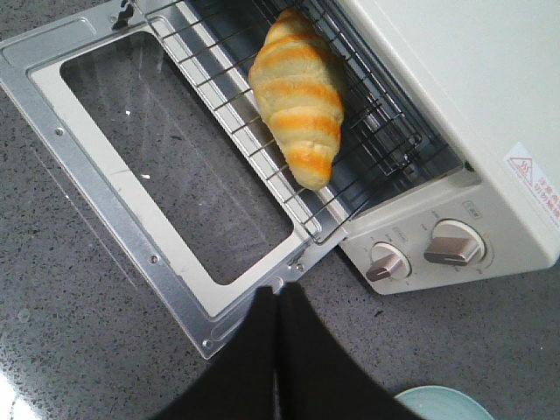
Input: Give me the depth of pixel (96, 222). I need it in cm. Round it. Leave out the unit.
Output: 35
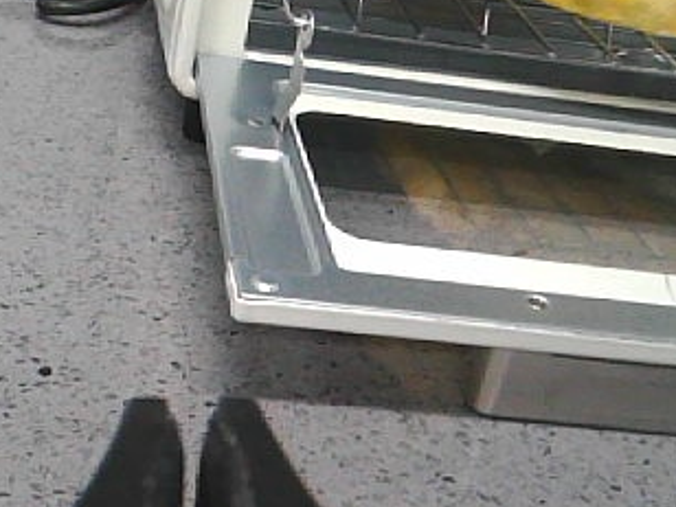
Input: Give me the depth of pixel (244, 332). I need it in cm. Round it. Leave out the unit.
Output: 32
